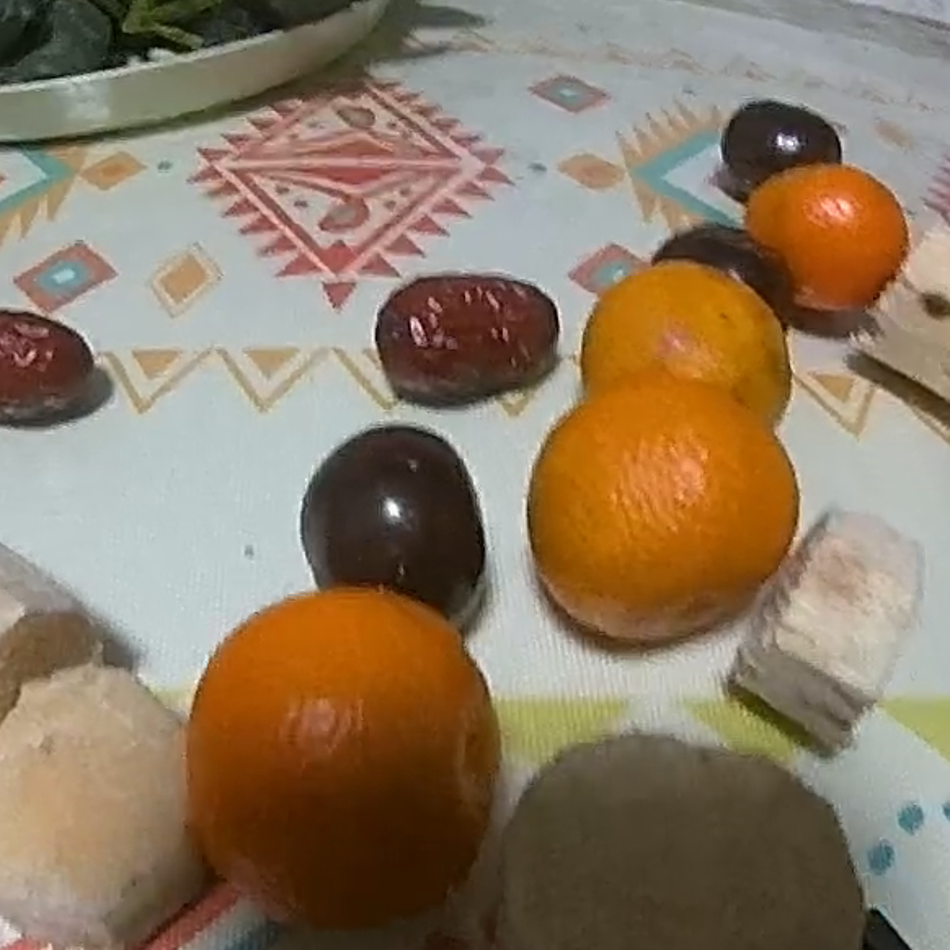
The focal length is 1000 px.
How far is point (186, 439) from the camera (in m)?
0.161
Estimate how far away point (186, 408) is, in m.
0.166
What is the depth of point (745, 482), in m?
0.115
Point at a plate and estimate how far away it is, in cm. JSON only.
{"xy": [159, 88], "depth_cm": 21.2}
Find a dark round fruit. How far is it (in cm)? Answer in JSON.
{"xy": [386, 516], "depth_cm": 12.2}
